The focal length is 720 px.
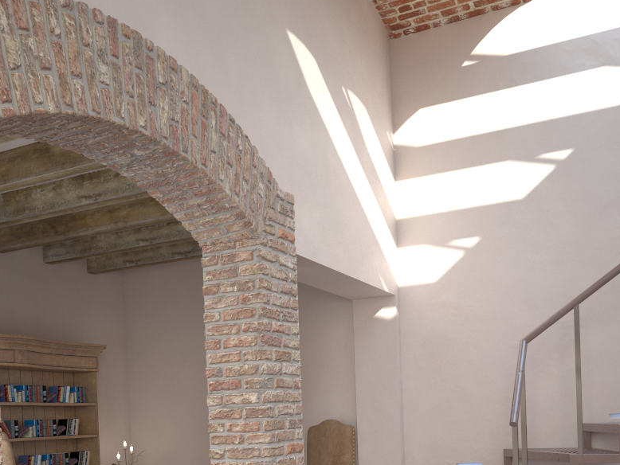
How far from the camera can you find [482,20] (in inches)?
249

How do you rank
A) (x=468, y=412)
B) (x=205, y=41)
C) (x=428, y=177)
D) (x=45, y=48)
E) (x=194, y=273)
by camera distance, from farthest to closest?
(x=194, y=273) → (x=428, y=177) → (x=468, y=412) → (x=205, y=41) → (x=45, y=48)

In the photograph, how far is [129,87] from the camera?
10.8 feet

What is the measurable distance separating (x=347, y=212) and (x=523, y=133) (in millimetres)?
1640

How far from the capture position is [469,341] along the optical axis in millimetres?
5782

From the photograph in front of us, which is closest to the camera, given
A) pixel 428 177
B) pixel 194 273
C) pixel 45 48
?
pixel 45 48

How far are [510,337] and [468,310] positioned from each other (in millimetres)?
404

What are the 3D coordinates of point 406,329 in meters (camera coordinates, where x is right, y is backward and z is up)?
(0.81, -6.04, -0.78)

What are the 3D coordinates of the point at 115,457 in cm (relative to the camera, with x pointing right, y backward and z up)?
(-192, -681, -215)

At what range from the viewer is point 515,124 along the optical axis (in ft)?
19.8

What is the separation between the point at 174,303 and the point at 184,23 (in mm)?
3797

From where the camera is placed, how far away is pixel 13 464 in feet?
13.8

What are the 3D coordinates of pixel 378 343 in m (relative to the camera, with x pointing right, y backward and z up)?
(0.57, -6.03, -0.90)

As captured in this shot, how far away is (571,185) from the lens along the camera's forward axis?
5724 mm

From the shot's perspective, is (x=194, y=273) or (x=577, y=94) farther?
(x=194, y=273)

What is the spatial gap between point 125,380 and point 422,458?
3170mm

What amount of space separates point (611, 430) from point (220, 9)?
3377 mm

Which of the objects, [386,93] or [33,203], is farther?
[386,93]

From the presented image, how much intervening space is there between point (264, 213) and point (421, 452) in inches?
106

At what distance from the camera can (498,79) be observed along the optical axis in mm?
6169

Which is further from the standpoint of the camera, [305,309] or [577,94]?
[305,309]

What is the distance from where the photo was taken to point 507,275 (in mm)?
5776

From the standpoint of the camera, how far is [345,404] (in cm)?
613
